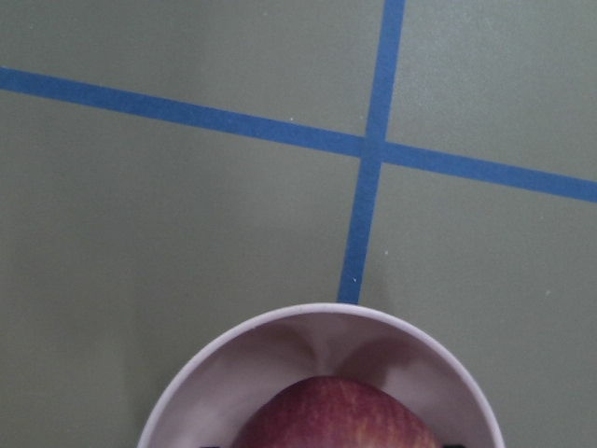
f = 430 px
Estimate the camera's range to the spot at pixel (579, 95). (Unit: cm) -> 21.4 cm
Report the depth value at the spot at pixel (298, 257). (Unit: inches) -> 8.0 in
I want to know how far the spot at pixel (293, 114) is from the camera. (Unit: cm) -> 20.6 cm
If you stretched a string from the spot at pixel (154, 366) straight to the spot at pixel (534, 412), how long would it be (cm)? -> 17.9 cm
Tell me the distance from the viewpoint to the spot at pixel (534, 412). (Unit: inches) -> 8.0 in
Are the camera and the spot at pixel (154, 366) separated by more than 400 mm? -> no
